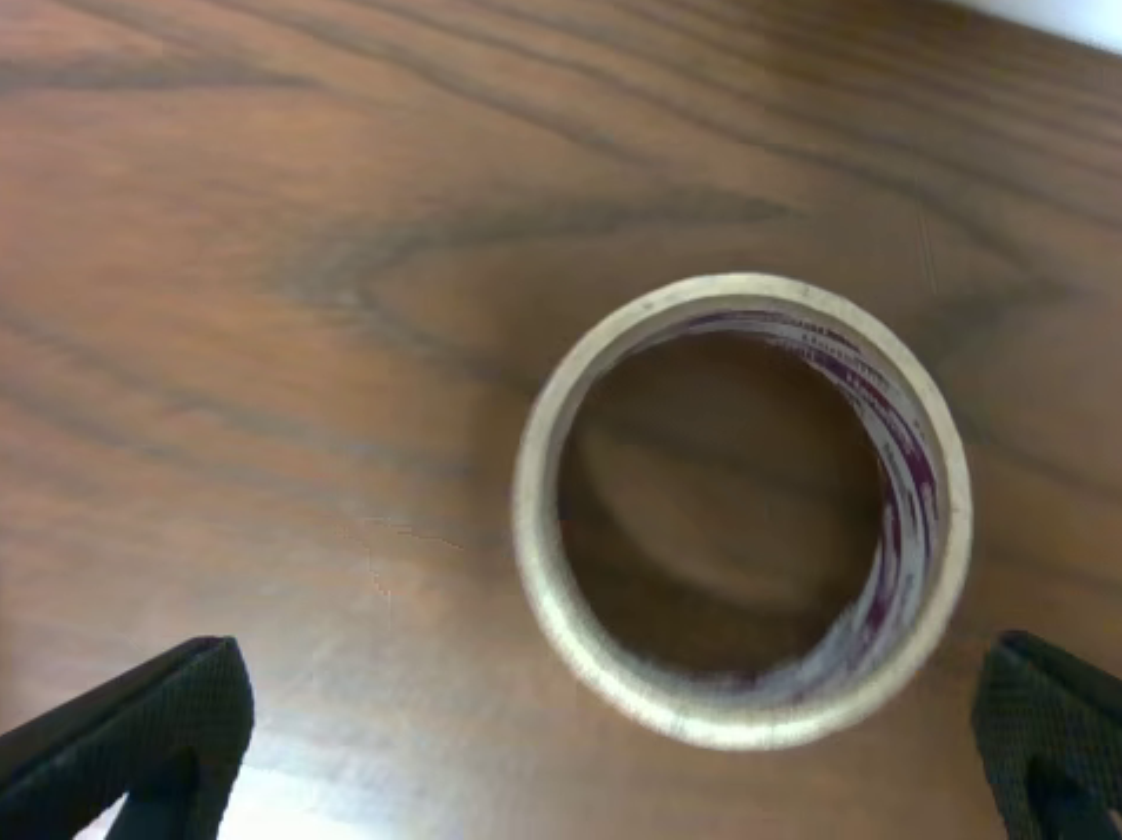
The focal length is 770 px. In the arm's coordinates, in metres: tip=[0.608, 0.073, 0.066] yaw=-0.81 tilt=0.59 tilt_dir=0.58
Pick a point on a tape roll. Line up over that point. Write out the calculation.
Tape roll: at (772, 709)
Spot straight below the gripper: (568, 626)
Error right in the picture ≈ 0.039 m
Error up in the picture ≈ -0.013 m
Picture right, in the arm's axes = (cos(yaw), sin(yaw)) = (cos(-0.81), sin(-0.81)) = (0.689, -0.724)
Picture up, in the arm's axes = (-sin(yaw), cos(yaw)) = (0.724, 0.689)
Move = error right × picture right + error up × picture up = 0.039 × (0.689, -0.724) + (-0.013) × (0.724, 0.689) = (0.017, -0.037) m
Goal = tip + move = (0.608, 0.073) + (0.017, -0.037) = (0.625, 0.036) m
Length of the move = √(0.017² + (-0.037)²) = 0.041 m
Already lined up (within 0.02 m)? 0.041 ≥ 0.02, so no
